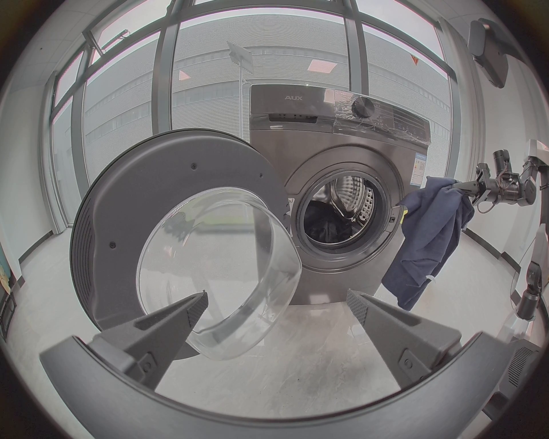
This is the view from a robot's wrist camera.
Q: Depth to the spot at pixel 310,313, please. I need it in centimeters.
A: 60.4 centimeters
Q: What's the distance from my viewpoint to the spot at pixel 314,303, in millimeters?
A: 626 millimeters
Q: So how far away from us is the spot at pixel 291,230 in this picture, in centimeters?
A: 46.5 centimeters
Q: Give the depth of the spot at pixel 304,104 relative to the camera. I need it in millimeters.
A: 299 millimeters
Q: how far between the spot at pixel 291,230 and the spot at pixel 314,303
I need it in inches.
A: 16.4 inches
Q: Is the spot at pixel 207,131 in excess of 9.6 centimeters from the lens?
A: yes
